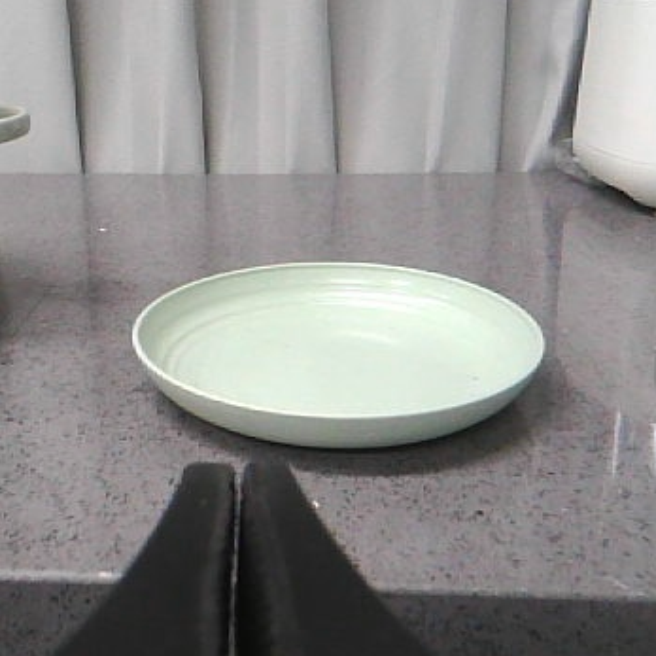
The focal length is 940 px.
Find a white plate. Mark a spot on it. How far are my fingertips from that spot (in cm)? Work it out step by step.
Where the fingertips would meet: at (238, 532), depth: about 12.0 cm
White plate: at (288, 354), depth: about 47.5 cm
Ahead = object depth - fingertip depth = 47.5 - 12.0 = 35.5 cm
Right of the fingertips: about 2.6 cm
Down from the fingertips: about -0.2 cm
Distance = sqrt(ahead^2 + right^2 + down^2) = sqrt(35.5^2 + 2.6^2 + (-0.2)^2) = 35.6 cm
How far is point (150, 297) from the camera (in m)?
0.585
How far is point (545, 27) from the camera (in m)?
0.857
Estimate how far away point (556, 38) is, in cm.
85.5
